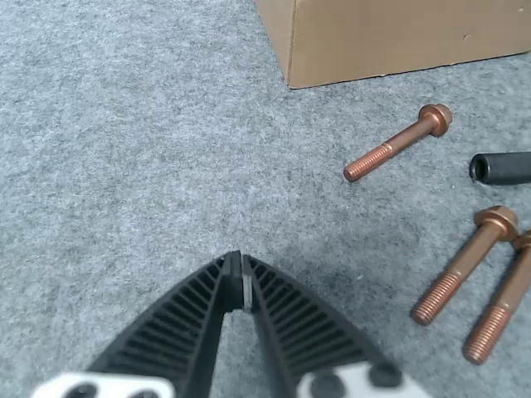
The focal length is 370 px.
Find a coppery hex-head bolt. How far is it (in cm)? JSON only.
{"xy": [434, 122], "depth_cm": 22.2}
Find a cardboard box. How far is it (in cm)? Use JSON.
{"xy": [327, 41], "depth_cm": 22.1}
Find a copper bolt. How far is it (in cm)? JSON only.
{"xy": [485, 335], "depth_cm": 16.5}
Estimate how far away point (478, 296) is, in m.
0.18
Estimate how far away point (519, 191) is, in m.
0.21
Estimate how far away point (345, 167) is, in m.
0.21
